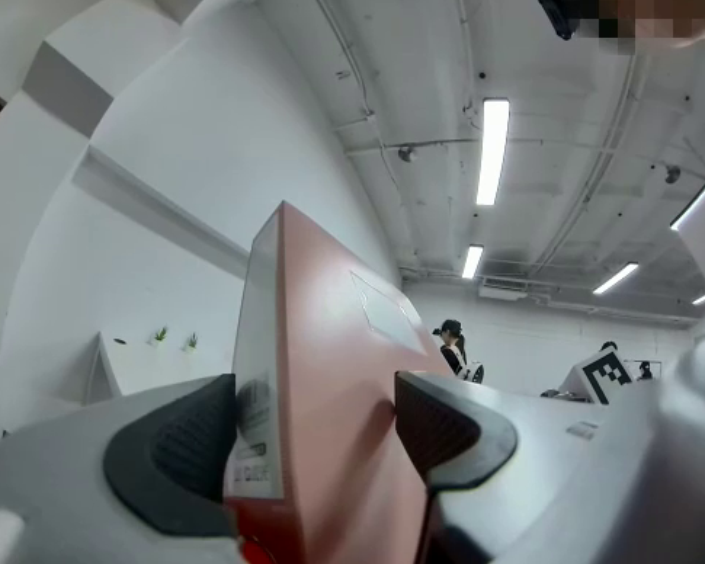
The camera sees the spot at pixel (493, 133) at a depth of 145 cm.
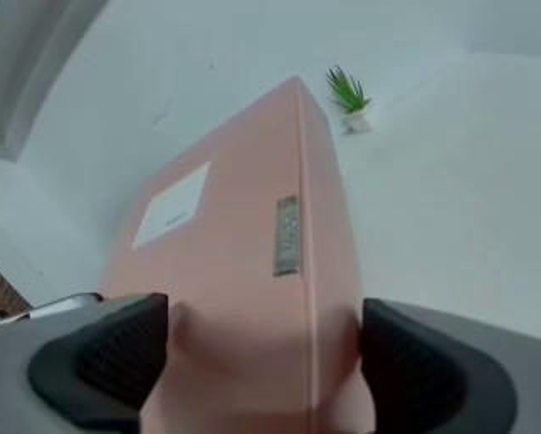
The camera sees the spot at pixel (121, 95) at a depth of 50 cm.
